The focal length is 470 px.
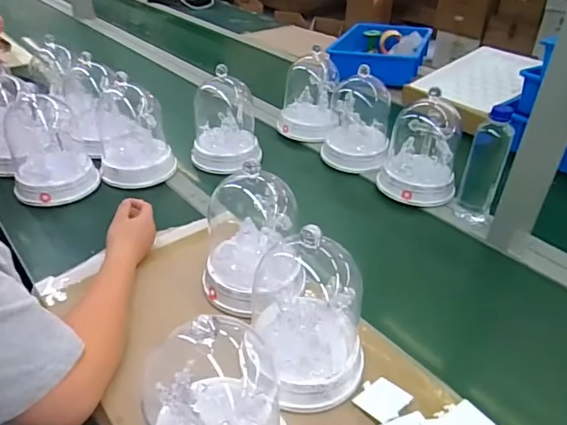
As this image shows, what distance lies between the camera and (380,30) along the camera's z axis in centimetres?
169.9

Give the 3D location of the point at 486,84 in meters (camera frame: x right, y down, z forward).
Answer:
(0.569, -0.358, 1.313)

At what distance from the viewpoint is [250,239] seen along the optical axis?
2.322 feet

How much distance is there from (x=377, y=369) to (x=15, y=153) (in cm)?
76.1

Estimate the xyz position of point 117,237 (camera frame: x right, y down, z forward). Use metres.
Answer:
(-0.250, 0.038, 0.707)

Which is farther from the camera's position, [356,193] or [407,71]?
[407,71]

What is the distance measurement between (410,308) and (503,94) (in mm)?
661

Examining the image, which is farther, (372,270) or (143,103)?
(372,270)

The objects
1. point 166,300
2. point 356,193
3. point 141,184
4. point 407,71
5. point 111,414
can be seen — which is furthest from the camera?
point 407,71

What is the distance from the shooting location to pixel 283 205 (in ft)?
2.135

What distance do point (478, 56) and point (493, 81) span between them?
12.4 cm

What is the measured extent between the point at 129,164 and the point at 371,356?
619 mm

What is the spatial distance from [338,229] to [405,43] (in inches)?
30.62

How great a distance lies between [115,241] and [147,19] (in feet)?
6.674

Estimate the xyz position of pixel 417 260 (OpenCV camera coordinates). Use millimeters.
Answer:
(283, 102, 995)

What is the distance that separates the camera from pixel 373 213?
1.026m

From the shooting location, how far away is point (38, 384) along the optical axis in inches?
18.41

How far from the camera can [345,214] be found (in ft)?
3.580

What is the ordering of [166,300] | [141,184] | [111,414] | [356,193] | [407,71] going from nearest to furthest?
[111,414] < [166,300] < [141,184] < [356,193] < [407,71]

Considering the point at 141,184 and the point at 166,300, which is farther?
the point at 141,184

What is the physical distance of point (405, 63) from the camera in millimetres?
1385

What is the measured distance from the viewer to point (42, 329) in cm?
48.2

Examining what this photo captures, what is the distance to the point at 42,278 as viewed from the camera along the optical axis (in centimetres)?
73.4
